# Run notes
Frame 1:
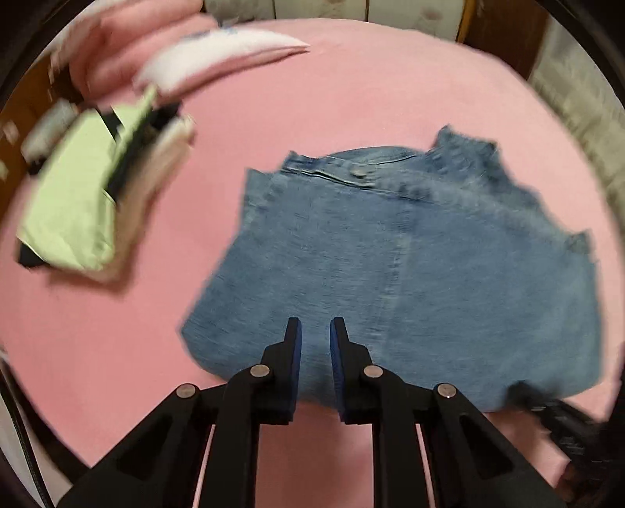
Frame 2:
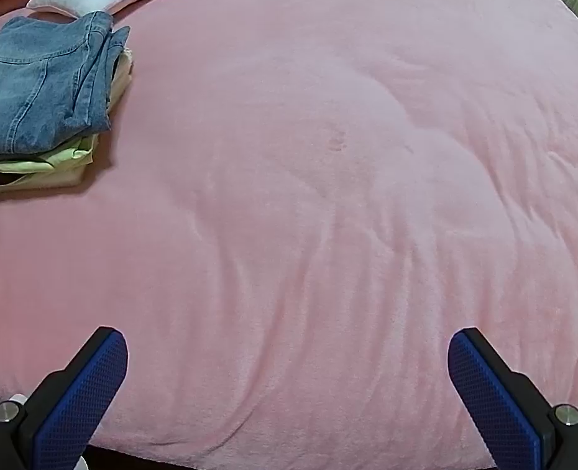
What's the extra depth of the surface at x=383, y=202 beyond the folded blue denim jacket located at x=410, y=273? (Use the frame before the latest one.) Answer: 3 cm.
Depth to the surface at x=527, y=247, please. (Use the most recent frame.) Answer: 43 cm.
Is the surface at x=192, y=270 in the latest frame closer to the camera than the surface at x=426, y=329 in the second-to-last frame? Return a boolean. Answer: False
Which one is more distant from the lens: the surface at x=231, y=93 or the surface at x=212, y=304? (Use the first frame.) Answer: The surface at x=231, y=93.
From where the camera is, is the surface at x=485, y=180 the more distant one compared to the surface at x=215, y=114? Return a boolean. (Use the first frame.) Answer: False
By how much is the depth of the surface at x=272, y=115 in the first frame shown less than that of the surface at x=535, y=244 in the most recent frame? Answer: 6 cm.
